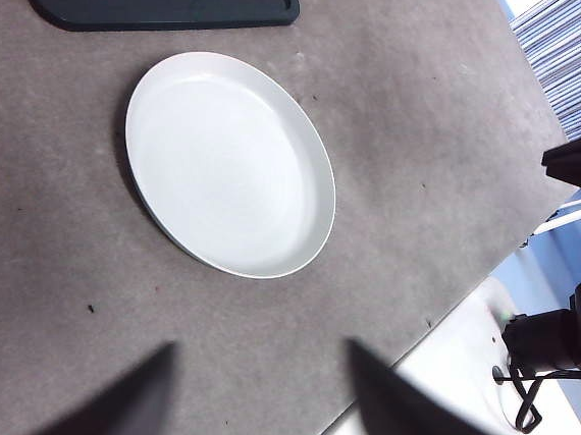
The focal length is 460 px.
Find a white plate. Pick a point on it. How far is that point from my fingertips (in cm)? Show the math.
Where the fingertips would meet: pixel (266, 352), depth ≈ 12.3 cm
White plate: pixel (229, 164), depth ≈ 36.5 cm
Forward = object depth - fingertip depth = 36.5 - 12.3 = 24.2 cm
Right of the fingertips ≈ -2.7 cm
Down from the fingertips ≈ -9.0 cm
Total distance = √(forward² + right² + down²) = √(24.2² + (-2.7)² + (-9.0)²) = 26.0 cm
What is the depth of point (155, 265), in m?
0.306
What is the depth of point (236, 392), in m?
0.313
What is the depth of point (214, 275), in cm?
33.1
